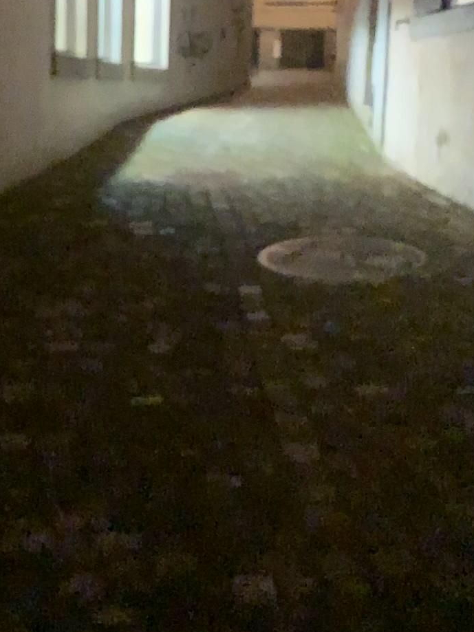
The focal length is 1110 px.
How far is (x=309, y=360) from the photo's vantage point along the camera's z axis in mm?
3409

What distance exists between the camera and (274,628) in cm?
206

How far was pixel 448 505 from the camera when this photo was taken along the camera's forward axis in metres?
2.53

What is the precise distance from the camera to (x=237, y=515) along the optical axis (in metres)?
2.47

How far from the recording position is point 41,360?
3406 millimetres

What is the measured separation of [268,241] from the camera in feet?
15.8

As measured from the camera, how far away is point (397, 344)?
140 inches

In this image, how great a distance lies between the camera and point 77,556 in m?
2.28
